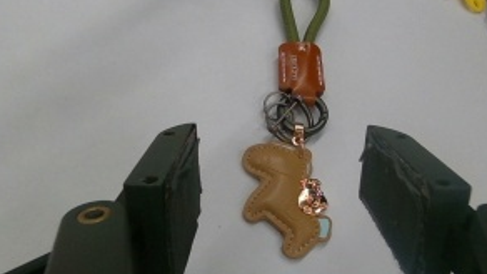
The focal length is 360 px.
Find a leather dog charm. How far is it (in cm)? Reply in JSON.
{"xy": [286, 202], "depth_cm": 17.0}
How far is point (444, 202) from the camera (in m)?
0.08
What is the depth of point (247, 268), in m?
0.16
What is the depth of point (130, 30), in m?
0.20
